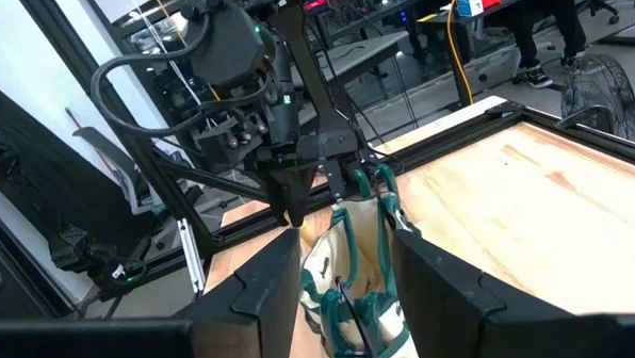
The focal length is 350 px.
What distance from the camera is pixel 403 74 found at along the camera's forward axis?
393.6 cm

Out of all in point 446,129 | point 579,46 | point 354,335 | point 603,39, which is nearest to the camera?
point 354,335

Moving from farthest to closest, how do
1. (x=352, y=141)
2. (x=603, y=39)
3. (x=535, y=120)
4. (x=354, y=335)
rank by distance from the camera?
(x=603, y=39) > (x=535, y=120) > (x=352, y=141) > (x=354, y=335)

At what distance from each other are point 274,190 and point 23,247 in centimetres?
286.1

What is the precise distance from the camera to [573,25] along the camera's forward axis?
2.56 metres

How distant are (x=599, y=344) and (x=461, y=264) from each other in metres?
0.04

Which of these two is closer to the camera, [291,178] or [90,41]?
[291,178]

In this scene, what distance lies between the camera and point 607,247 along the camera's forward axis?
39.9cm

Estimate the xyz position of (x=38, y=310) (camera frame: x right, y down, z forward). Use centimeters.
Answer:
(-184.8, 87.3, 227.0)

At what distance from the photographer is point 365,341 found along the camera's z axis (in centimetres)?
27.5

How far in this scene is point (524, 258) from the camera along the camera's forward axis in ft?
1.42

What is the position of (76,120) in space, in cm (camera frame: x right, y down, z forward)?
(-218.0, -52.4, 311.6)

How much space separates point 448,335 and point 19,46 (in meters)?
3.88

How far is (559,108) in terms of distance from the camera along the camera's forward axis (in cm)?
231.3

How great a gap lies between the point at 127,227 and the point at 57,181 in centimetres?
64.8

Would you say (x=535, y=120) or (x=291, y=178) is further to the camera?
(x=535, y=120)

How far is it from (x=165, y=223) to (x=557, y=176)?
3373mm

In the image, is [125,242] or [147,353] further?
[125,242]

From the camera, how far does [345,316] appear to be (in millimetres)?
283

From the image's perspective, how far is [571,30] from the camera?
2.59 meters

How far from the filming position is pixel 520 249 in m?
0.45

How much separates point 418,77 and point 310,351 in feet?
12.63

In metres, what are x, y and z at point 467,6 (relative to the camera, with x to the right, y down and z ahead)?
(0.918, -1.054, 2.107)
